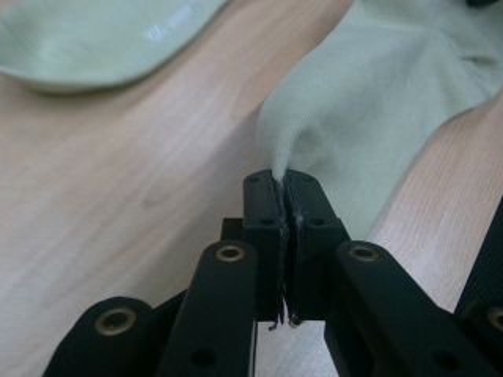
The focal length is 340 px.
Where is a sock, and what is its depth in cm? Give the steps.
Position in the image: (407, 63)
Endpoints: (331, 33), (434, 128)
Apparent size = √((434 − 331)² + (128 − 33)²) = 140 px
Physical size ≈ 7.2 cm
Depth = focal length × physical size ÷ apparent size = 340 × 7.2 ÷ 140 = 17.5 cm
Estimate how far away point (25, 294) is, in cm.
12.0
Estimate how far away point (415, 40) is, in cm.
17.7
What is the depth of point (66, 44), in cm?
17.2
